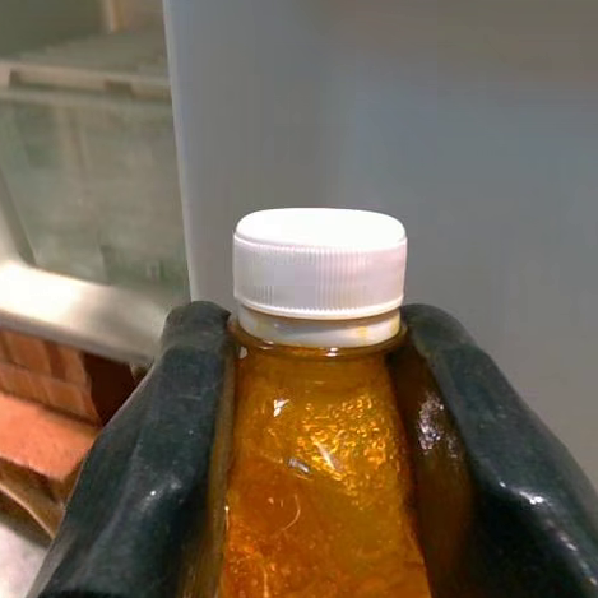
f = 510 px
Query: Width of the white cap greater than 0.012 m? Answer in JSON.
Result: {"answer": true}
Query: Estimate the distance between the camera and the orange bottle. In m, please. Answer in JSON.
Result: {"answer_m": 0.075}
